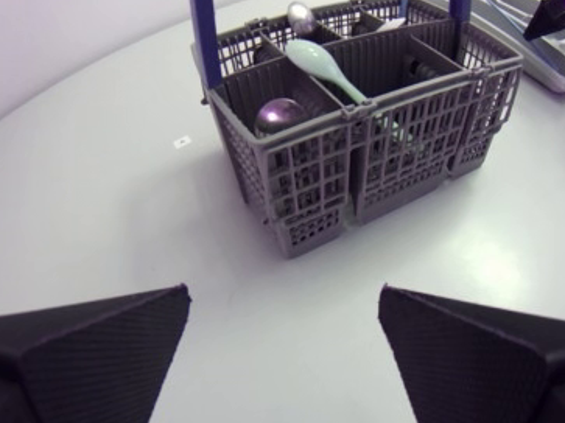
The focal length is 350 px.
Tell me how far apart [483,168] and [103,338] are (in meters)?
0.328

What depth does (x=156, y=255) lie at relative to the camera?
278 millimetres

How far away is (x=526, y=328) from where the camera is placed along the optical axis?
0.169ft

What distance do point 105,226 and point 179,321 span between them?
9.83 inches

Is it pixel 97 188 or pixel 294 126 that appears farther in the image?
pixel 97 188

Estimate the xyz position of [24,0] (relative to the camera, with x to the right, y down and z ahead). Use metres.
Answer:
(-0.449, -0.364, 0.405)

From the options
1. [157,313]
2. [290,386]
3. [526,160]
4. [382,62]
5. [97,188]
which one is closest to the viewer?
[157,313]

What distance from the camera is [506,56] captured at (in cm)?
21.4

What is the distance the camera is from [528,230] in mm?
245

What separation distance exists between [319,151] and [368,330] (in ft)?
0.401

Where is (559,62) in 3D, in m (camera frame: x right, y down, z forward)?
(0.408, -0.218, 0.366)

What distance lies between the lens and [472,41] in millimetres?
242

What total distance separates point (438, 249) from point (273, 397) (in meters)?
0.160

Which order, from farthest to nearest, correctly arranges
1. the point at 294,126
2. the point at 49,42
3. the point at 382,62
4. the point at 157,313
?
the point at 49,42 > the point at 382,62 > the point at 294,126 > the point at 157,313

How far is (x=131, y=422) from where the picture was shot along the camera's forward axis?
0.219 feet

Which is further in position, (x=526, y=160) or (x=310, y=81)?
(x=526, y=160)

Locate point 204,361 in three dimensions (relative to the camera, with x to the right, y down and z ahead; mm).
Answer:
(-53, 102, 220)

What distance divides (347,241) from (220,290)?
102 mm

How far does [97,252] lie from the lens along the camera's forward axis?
0.286 metres

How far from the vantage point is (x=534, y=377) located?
41 mm

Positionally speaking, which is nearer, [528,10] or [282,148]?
[282,148]

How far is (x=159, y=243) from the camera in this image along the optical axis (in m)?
0.284
